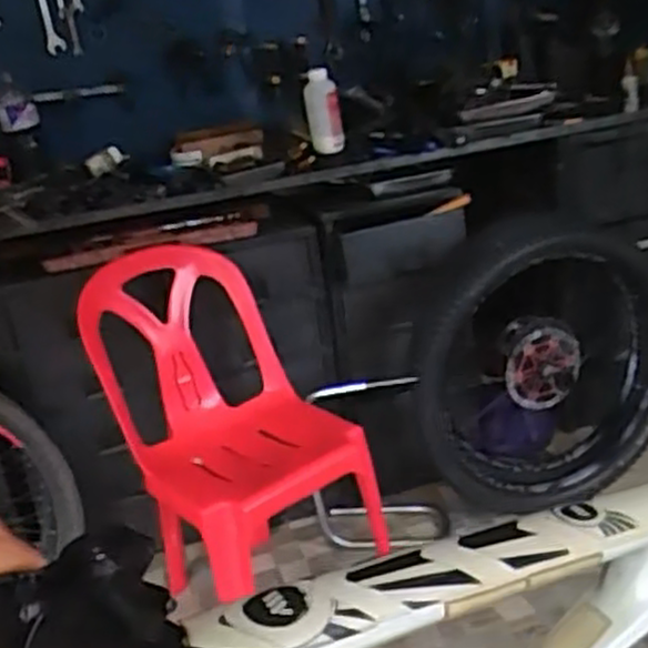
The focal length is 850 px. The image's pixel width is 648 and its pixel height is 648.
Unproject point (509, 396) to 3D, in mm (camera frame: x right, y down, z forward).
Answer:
(442, 173, 2017)

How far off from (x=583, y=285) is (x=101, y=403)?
42.98 inches

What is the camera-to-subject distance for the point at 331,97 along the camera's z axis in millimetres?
1892

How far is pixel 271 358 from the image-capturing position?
1907 mm

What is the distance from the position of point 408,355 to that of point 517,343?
0.25 metres

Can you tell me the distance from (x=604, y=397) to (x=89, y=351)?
1.20 metres

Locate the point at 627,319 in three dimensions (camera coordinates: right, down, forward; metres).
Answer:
(0.692, -0.011, 1.929)

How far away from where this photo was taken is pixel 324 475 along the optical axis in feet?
5.29

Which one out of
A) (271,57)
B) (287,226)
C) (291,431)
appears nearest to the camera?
(291,431)

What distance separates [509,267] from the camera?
1.84 meters

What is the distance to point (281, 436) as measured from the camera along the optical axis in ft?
5.75

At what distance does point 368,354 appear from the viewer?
6.673 feet

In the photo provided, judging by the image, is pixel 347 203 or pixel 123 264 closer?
pixel 123 264

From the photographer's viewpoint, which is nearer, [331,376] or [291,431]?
[291,431]

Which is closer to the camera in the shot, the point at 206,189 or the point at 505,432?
the point at 206,189

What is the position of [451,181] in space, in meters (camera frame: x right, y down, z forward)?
(0.306, -0.343, 2.050)

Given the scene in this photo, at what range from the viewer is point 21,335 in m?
1.84

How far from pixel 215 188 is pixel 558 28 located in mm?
1090

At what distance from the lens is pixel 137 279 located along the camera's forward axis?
1.81m

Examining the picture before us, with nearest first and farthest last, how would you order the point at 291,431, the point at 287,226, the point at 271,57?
the point at 291,431
the point at 287,226
the point at 271,57

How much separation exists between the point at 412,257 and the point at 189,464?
685 mm

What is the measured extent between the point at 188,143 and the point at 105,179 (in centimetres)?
23.7

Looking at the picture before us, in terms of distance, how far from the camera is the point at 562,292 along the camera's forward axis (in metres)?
1.87
